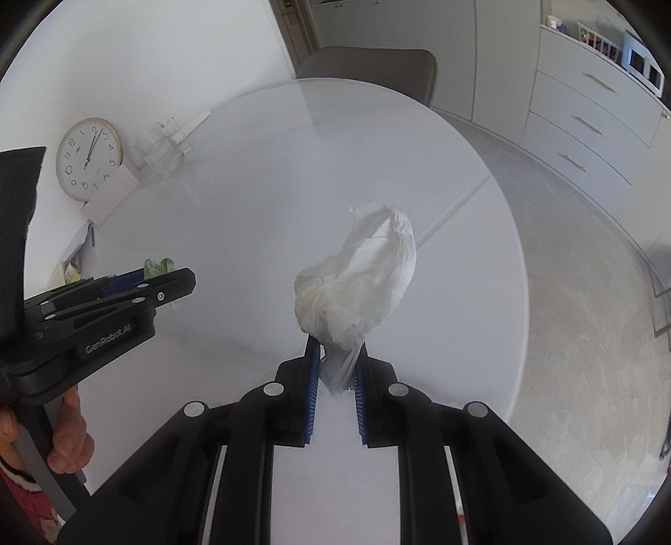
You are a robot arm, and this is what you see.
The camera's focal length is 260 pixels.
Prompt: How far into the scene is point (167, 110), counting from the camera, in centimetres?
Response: 52.6 cm

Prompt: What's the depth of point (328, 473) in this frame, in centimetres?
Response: 18.4 cm

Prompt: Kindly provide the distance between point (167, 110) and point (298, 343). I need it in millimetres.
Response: 777 mm

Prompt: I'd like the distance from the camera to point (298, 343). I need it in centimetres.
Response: 24.7 cm

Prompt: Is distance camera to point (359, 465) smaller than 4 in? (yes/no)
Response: no

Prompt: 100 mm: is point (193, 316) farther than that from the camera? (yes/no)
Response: yes

